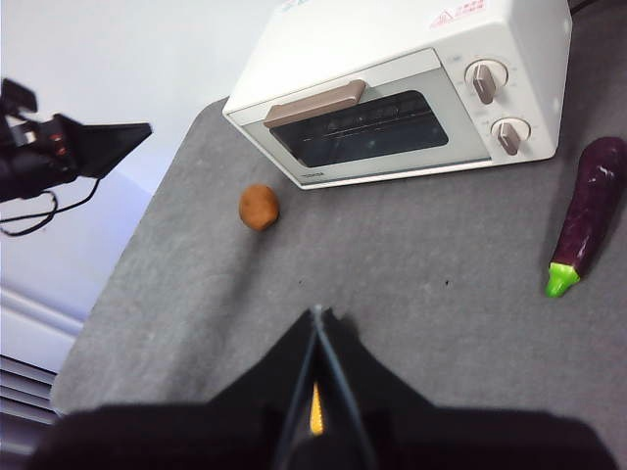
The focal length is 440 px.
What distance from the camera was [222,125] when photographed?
40.98 inches

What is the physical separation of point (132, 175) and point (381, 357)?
1.389m

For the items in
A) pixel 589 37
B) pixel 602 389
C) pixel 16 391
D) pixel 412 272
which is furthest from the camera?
pixel 16 391

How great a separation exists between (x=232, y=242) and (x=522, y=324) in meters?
0.492

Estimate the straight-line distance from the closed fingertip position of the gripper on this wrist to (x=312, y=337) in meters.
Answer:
0.025

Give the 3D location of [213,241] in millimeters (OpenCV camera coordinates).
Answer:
(-197, 14, 802)

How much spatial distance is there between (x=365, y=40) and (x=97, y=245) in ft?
4.579

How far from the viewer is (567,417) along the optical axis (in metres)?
0.362

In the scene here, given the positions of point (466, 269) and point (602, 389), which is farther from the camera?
point (466, 269)

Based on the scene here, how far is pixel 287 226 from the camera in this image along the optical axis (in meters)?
0.703

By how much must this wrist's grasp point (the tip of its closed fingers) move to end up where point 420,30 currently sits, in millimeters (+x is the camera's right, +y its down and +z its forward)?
(90, -211, 270)

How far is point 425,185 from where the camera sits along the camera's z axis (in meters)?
0.582

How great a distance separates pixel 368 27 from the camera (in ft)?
1.518

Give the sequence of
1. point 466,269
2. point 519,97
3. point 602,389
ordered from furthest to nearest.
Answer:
point 466,269 → point 519,97 → point 602,389

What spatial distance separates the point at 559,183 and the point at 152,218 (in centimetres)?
81.5

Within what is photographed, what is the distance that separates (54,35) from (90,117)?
31.6cm

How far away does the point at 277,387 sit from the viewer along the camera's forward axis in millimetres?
85

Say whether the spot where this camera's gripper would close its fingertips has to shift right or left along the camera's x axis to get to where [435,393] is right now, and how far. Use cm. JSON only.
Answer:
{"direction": "right", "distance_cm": 11.2}

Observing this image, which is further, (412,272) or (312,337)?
(412,272)

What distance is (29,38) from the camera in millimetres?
1098

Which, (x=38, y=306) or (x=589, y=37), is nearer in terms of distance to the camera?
(x=589, y=37)

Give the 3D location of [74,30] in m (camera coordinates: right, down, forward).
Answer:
(-0.579, -0.477, 1.041)

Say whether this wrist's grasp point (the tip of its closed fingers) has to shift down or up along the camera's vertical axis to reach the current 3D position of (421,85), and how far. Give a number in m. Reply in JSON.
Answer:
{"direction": "up", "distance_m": 0.171}

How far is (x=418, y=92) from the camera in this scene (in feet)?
1.453

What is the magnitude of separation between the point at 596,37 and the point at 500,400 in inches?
18.10

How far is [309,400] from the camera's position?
11.4cm

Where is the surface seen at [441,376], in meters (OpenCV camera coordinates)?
(0.119, 0.142, 0.439)
